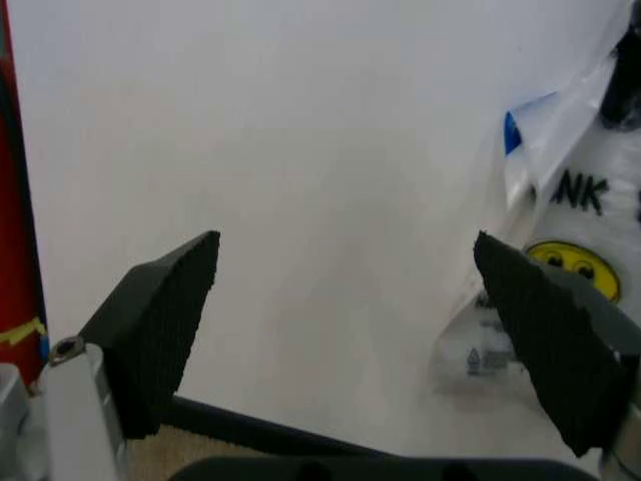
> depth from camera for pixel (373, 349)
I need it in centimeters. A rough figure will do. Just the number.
51
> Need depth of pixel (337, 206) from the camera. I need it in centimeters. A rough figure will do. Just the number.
46
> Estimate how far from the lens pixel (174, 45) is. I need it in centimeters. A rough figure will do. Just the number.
43
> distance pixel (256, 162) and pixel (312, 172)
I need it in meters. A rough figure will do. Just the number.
0.08
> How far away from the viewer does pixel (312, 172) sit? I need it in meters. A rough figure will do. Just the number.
0.46
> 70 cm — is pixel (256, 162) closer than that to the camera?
yes
